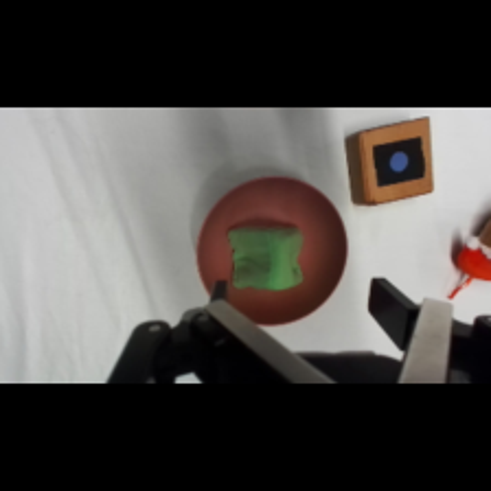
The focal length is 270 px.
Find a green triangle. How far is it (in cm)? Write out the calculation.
Location: (266, 255)
Opposite edges: (265, 229), (265, 288)
Apparent size = 288 - 229 = 59 px
Actual size ~ 7.3 cm
Distance = focal length * actual size / apparent size = 270 * 7.3 / 59 = 33.4 cm
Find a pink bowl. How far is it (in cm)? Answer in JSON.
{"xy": [329, 235], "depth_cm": 32.6}
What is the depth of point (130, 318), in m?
0.365
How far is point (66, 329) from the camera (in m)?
0.360
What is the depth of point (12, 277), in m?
0.340
